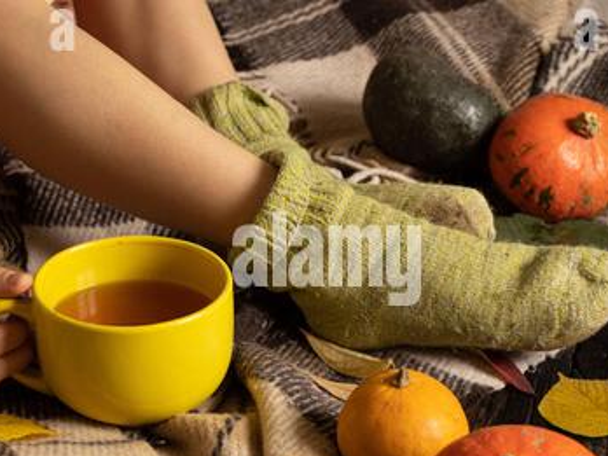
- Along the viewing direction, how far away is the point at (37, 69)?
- Roughly 112.1 cm from the viewpoint.
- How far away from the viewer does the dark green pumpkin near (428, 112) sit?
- Depth: 136.4 cm.
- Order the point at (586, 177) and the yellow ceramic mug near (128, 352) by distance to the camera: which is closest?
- The yellow ceramic mug near (128, 352) is nearer.
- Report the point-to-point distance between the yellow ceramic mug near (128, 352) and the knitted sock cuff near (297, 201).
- Just about 18.0 cm.
